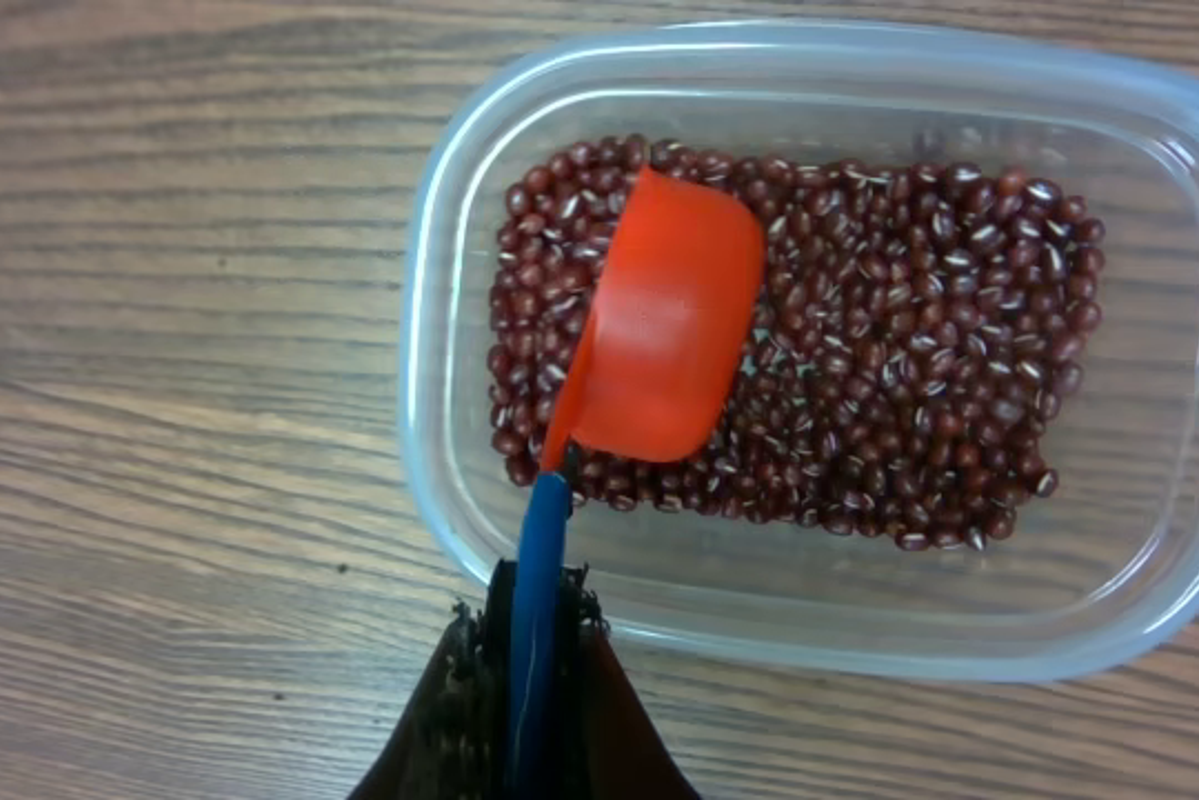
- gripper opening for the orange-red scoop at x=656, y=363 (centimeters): 3.5
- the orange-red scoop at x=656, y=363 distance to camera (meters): 0.152
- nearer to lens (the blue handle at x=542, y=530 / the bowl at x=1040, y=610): blue handle
